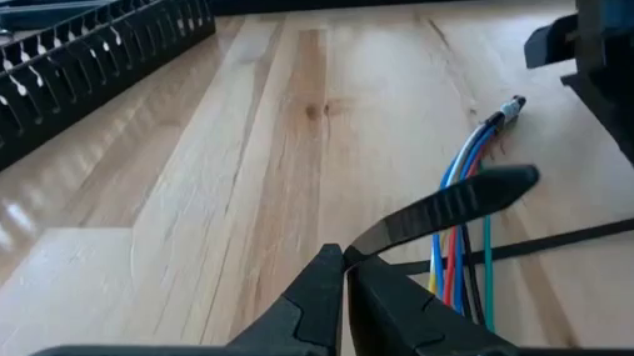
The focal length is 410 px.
Judging by depth only, is point (342, 160) nearer to the viewer than point (261, 70)?
yes

what depth is point (288, 212) at
19.0 centimetres

what is distance of point (174, 202) to the camera
20.1 centimetres

Quick one: point (104, 276) or point (143, 13), which is farther out from the camera?
point (143, 13)

please estimate depth for point (140, 340)
14.1 centimetres

